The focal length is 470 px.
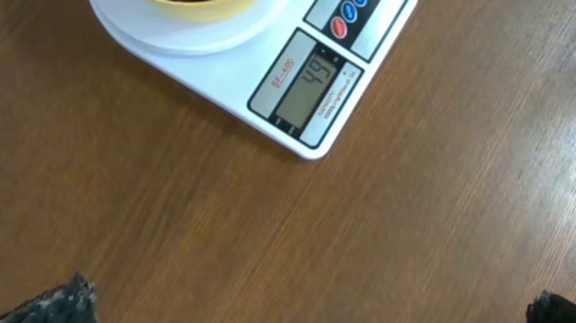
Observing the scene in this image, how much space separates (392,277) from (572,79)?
20.5cm

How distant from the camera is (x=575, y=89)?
0.339m

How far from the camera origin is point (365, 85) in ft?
1.056

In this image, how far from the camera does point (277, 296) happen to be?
12.27 inches

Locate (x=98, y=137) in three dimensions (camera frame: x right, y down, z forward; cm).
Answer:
(-13.0, -1.7, 33.1)

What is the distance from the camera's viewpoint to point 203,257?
316 millimetres

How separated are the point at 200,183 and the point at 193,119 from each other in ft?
0.149

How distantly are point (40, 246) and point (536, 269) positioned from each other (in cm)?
33.6

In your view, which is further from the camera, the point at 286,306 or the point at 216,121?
the point at 216,121

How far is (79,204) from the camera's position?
0.322 m

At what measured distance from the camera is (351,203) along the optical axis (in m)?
0.323

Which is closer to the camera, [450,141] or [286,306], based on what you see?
[286,306]

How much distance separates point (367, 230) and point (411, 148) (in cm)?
6.7

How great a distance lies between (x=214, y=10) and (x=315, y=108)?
91 mm

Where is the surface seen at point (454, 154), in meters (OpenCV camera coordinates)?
(0.120, -0.005, 0.329)

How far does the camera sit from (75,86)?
13.28 inches

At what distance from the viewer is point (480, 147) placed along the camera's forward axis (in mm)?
330

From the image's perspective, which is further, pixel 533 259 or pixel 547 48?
pixel 547 48

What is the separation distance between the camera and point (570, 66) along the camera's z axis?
0.342m

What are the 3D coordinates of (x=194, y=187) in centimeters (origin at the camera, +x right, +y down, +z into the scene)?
(-6.3, 1.7, 32.4)

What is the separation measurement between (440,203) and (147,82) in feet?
0.737
